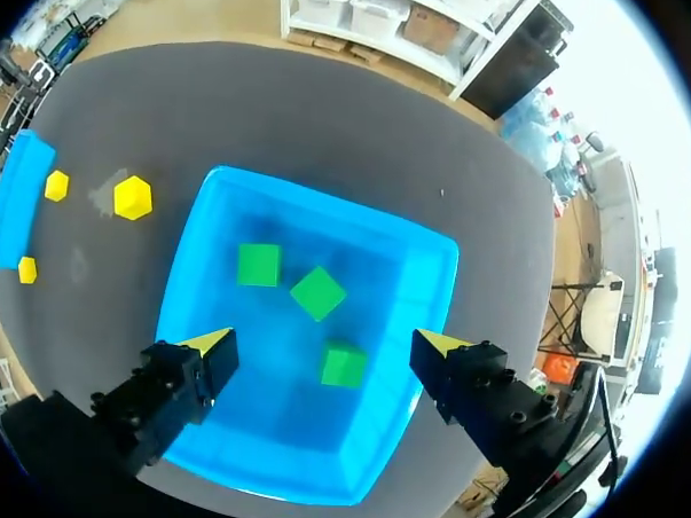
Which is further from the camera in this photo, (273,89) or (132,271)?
(273,89)

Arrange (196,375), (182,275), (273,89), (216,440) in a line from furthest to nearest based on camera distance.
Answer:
(273,89) → (216,440) → (182,275) → (196,375)

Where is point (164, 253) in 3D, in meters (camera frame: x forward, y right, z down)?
(0.179, -0.167, -0.003)

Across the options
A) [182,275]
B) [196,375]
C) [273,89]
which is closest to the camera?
[196,375]

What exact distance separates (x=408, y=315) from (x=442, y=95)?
1446mm

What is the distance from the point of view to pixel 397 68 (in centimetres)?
106.5

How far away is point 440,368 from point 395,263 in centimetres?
13.0

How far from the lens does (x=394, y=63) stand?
1.06m

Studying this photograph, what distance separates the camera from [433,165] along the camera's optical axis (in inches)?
9.05

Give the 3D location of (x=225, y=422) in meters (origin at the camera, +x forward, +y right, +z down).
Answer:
(0.171, -0.111, 0.158)

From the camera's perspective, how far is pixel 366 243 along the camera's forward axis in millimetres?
182

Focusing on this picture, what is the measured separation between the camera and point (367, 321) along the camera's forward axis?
198 millimetres

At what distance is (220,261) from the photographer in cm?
17.9

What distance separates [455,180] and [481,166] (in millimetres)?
53

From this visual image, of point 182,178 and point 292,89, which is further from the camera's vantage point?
point 292,89

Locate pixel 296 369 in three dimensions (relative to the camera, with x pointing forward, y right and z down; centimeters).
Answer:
(18.6, -4.0, 9.3)

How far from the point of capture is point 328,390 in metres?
0.19

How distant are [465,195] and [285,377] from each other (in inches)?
9.91

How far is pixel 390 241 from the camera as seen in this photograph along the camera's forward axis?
0.523ft

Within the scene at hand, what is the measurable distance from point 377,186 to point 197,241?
0.525 feet

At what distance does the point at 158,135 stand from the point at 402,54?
129.7 centimetres

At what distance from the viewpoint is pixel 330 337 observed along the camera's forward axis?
19.3 centimetres

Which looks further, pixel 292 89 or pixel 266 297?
pixel 292 89
